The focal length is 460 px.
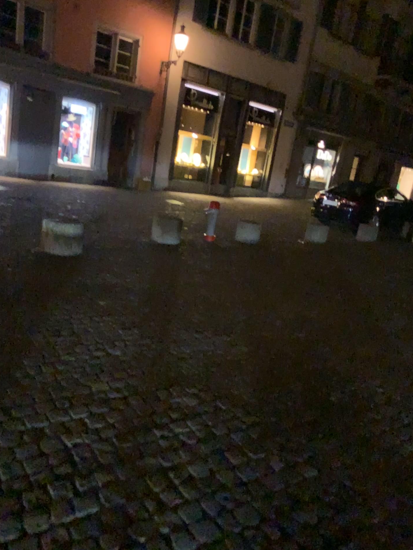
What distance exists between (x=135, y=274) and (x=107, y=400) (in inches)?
102

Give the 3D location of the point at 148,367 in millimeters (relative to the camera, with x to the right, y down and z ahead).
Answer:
(-366, 590, 2942)

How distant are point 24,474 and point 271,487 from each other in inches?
40.0

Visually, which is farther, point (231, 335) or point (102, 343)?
point (231, 335)

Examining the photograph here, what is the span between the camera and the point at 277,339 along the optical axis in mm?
3770

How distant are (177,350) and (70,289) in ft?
4.67

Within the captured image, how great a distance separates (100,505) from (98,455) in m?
0.30

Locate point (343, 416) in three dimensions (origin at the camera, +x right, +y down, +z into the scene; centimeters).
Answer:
(79, 82, 268)

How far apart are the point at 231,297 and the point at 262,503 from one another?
2.93 meters

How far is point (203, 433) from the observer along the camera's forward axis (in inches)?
90.9

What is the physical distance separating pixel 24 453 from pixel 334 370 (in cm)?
215

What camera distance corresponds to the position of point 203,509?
5.90ft

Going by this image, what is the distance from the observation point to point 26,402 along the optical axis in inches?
92.8

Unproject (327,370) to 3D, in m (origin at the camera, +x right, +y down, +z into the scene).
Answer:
(0.86, 0.68, 3.30)

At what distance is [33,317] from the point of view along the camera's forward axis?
3458mm

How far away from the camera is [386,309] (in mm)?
4930

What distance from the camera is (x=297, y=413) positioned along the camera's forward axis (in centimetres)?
264

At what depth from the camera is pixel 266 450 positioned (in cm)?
224

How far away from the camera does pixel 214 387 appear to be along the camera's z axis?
9.17 feet
